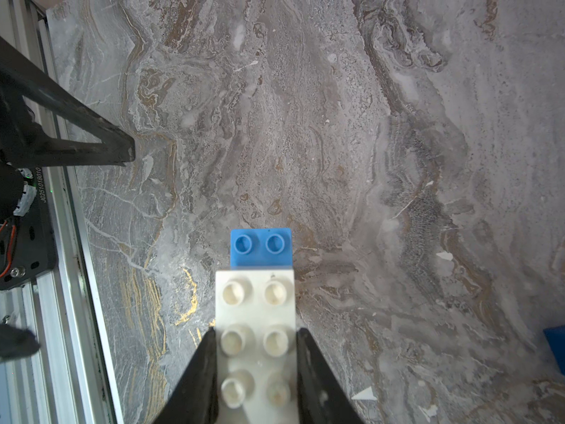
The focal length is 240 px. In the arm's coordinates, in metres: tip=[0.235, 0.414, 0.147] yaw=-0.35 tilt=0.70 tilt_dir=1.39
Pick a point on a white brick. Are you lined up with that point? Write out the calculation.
White brick: at (255, 293)
Spot straight below the gripper: (259, 344)
Offset right in the image ≈ -0.001 m
Offset up in the image ≈ 0.019 m
Image right, in the arm's axes = (cos(yaw), sin(yaw)) = (cos(-0.35), sin(-0.35)) = (0.939, -0.343)
Image up, in the arm's axes = (-sin(yaw), cos(yaw)) = (0.343, 0.939)
Move = offset right * image right + offset up * image up = -0.001 * (0.939, -0.343) + 0.019 * (0.343, 0.939) = (0.006, 0.018) m
Target = tip + move = (0.235, 0.414) + (0.006, 0.018) = (0.241, 0.432) m
Length of the move = sqrt(0.006^2 + 0.018^2) = 0.019 m
Lined up (within 0.02 m)? 0.019 < 0.02, so yes
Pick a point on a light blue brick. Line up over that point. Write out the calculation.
Light blue brick: at (260, 246)
Spot straight below the gripper: (259, 344)
Offset right in the image ≈ -0.002 m
Offset up in the image ≈ 0.037 m
Image right, in the arm's axes = (cos(yaw), sin(yaw)) = (cos(-0.35), sin(-0.35)) = (0.939, -0.343)
Image up, in the arm's axes = (-sin(yaw), cos(yaw)) = (0.343, 0.939)
Move = offset right * image right + offset up * image up = -0.002 * (0.939, -0.343) + 0.037 * (0.343, 0.939) = (0.011, 0.035) m
Target = tip + move = (0.235, 0.414) + (0.011, 0.035) = (0.246, 0.449) m
Length of the move = sqrt(0.011^2 + 0.035^2) = 0.037 m
Lined up before moving (within 0.02 m)? 0.037 >= 0.02, so no
